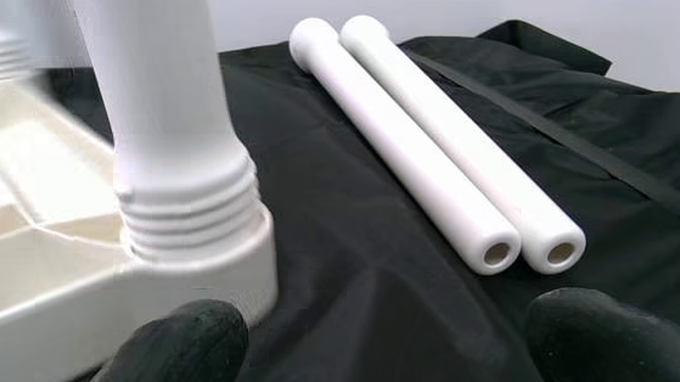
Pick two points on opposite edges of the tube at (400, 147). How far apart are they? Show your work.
Actual size ~ 2.7 cm
Edges: (385, 161), (420, 129)
Size in pixels = sqrt((420 - 385)**2 + (161 - 129)**2) = 47 px
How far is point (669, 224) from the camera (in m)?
0.24
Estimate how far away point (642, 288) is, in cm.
20.7
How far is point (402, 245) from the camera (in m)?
0.23
